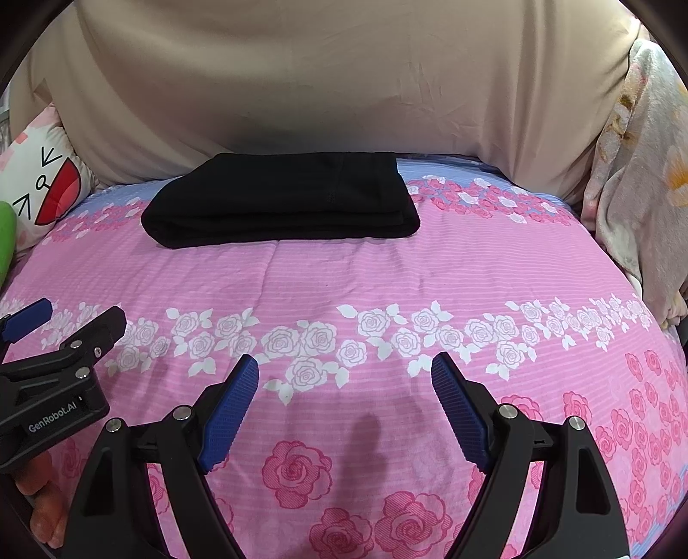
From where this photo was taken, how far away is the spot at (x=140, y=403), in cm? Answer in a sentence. Relative to the camera, the spot at (x=140, y=403) sits at a depth of 12 cm.
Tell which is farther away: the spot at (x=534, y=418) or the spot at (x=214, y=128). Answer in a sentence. Looking at the spot at (x=534, y=418) and the spot at (x=214, y=128), the one further back is the spot at (x=214, y=128).
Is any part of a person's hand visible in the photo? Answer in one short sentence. Yes, some fingers are visible at the lower left.
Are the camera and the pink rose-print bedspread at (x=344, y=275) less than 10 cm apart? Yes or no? No
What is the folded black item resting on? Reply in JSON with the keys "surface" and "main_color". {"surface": "bed with a rose-print cover", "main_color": "pink"}
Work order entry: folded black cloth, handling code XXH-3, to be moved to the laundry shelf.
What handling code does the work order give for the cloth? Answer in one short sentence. The handling code is XXH-3.
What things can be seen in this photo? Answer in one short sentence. There is a folded black cloth, a floral bedspread, a pillow with a drawn face, beige fabric, a patterned blanket, and gripper parts with a hand at the edge.
